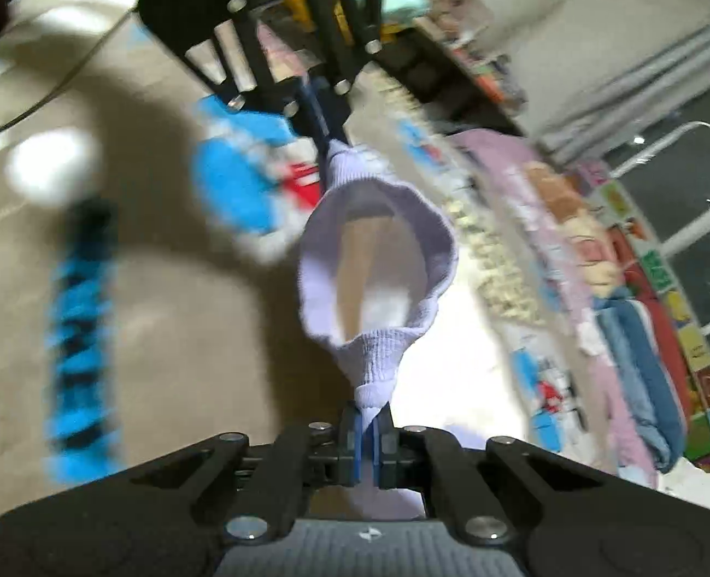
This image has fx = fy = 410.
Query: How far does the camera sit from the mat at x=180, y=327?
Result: Around 22.3 centimeters.
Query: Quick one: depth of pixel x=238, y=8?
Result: Roughly 15.0 centimeters from the viewpoint.
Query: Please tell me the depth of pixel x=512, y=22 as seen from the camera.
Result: It's 180.8 centimeters away.
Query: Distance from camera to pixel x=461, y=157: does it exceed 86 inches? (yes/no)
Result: no
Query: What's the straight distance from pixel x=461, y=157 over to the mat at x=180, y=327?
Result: About 106.6 centimeters apart.
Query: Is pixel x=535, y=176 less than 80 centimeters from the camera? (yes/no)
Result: no
